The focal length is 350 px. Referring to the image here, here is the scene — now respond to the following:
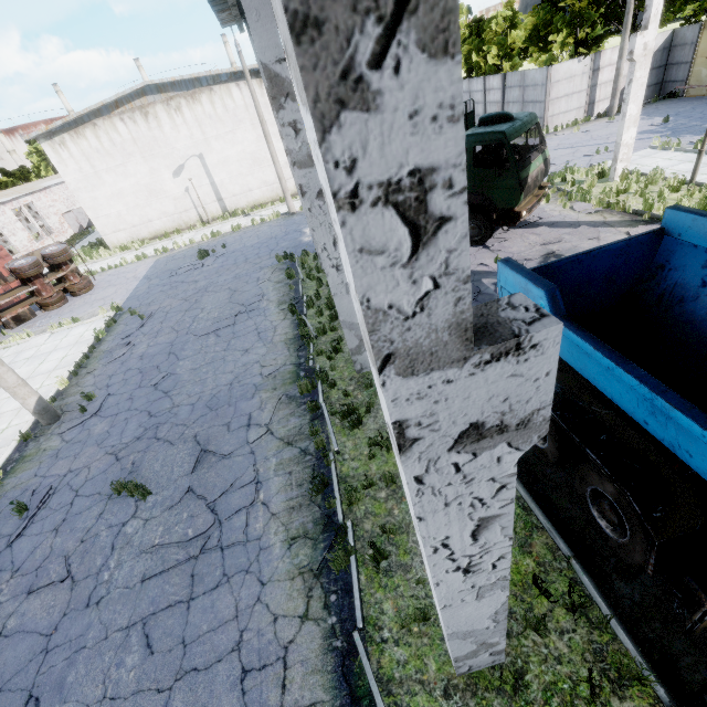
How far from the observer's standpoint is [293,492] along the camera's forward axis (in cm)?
680

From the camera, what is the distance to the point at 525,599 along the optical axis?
4676mm

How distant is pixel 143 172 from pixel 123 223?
4206mm

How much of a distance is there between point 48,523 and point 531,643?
9.40 metres

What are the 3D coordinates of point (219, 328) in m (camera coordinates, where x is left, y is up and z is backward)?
(4.92, 0.91, -12.95)

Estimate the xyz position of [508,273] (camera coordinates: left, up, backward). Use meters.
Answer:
(-2.21, 1.14, -5.04)

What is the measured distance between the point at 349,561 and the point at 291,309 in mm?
8499

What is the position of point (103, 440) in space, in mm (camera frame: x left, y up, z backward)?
(6691, -2319, -9453)

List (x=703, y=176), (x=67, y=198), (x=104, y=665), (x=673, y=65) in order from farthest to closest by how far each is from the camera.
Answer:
(x=67, y=198) → (x=673, y=65) → (x=703, y=176) → (x=104, y=665)

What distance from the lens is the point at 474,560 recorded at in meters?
2.48

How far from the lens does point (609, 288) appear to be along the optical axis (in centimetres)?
586

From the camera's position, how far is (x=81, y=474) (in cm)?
861

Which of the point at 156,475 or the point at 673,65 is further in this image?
the point at 673,65

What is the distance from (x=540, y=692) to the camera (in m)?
3.99

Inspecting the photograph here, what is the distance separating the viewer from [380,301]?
1179 millimetres

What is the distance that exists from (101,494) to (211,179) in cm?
2499

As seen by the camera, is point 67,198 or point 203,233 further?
point 67,198

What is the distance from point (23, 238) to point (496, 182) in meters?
40.7

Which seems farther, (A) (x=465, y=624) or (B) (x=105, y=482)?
(B) (x=105, y=482)

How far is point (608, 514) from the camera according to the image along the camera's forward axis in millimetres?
4633

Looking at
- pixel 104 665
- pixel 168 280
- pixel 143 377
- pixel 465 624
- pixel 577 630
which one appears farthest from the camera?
pixel 168 280

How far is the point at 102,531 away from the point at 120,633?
2.28 meters

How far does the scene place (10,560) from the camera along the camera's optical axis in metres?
7.11
